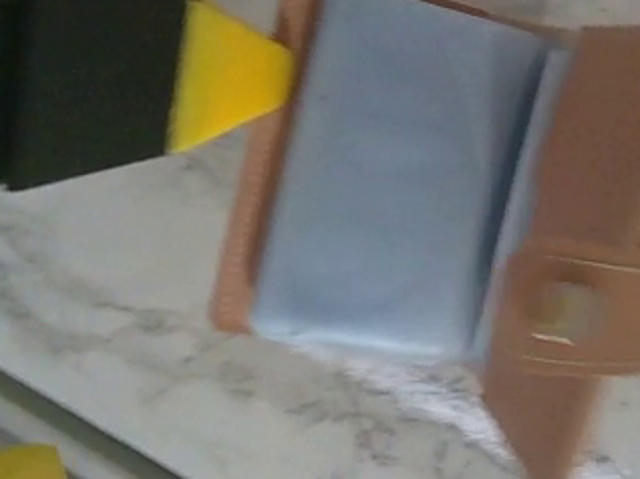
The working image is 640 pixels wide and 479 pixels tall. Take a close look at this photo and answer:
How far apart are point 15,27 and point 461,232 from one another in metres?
0.12

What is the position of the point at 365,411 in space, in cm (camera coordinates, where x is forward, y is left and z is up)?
(25.6, -1.5, -5.4)

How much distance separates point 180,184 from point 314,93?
3.61 inches

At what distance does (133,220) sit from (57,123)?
120 millimetres

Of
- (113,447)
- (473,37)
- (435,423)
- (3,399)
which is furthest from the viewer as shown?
(3,399)

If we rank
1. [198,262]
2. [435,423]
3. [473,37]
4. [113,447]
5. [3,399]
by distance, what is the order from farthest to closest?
[3,399] → [113,447] → [198,262] → [435,423] → [473,37]

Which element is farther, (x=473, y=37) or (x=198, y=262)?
(x=198, y=262)

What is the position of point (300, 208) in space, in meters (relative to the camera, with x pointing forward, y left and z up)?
(0.208, 0.005, 0.008)

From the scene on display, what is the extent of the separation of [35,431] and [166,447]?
0.06 m

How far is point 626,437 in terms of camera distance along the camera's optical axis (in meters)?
0.22

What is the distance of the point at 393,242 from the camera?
21.3 centimetres

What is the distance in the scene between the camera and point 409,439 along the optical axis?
0.822ft

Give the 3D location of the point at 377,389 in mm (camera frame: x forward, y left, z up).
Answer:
(254, -19, -47)

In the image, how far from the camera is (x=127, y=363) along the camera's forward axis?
0.964 ft

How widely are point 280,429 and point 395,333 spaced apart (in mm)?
71

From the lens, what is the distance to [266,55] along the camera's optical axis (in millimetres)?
194

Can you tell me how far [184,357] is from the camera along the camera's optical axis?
0.929ft

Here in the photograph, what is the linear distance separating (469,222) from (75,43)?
10.9cm

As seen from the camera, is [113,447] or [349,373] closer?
[349,373]

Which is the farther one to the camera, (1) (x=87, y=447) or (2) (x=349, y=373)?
(1) (x=87, y=447)

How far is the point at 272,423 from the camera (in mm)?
271

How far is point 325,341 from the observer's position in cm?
21.9

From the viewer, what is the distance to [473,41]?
203 mm
